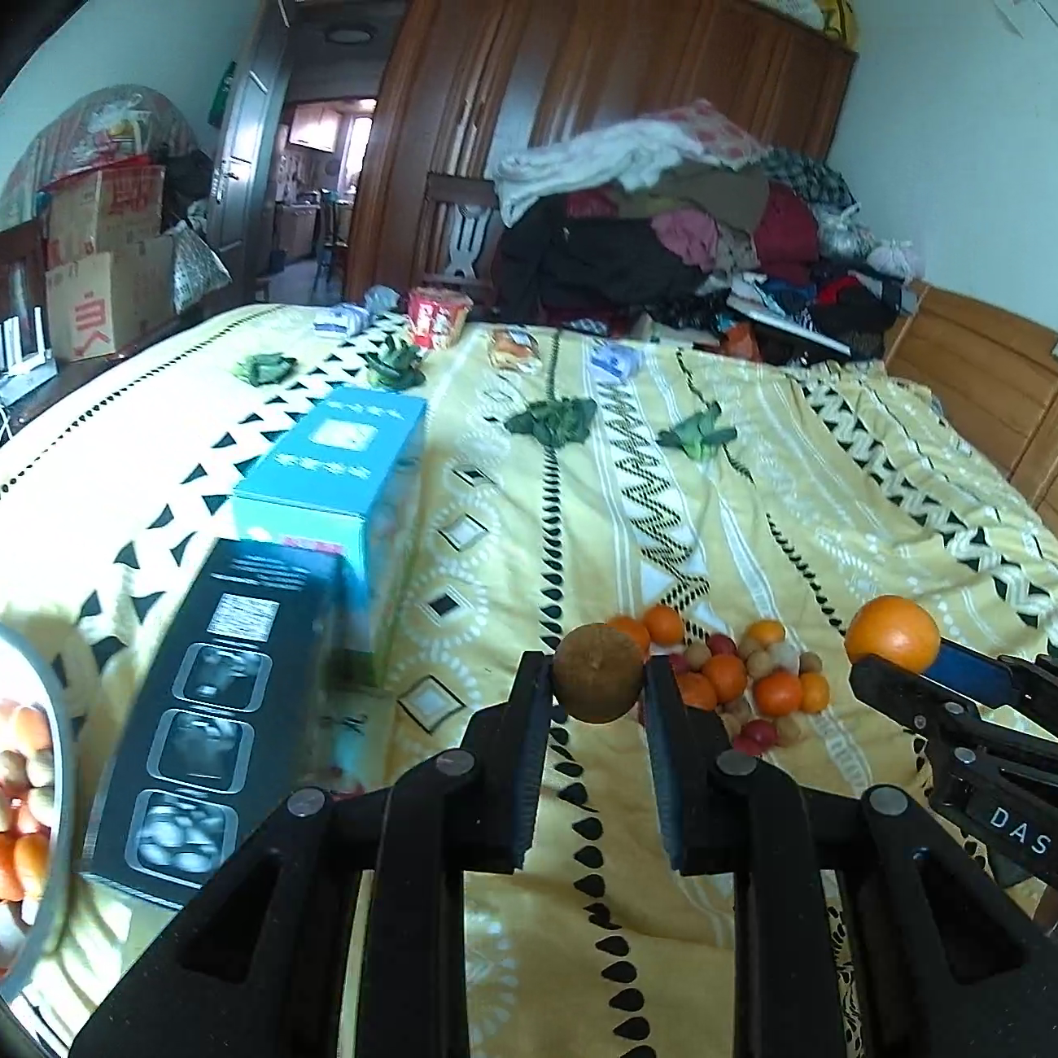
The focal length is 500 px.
- If a sideways scanning beam hits the round brown fruit located at (596, 663) after the orange located at (893, 631), is it travelling toward the right or left?
A: left
B: right
- A
- If the two objects were slid sideways until they lined up along the camera's line of sight, which would block the other from view, the orange located at (893, 631) or the round brown fruit located at (596, 663)?
A: the round brown fruit
B: the orange
- A
- If the image were flipped so that up becomes down, which side of the round brown fruit located at (596, 663) would the orange located at (893, 631) be on, right or left?
A: left
B: right
- B
- If you stood opposite the camera facing the lens, which side is the blue box located at (335, 480) on, left or right?
A: left
B: right
- B
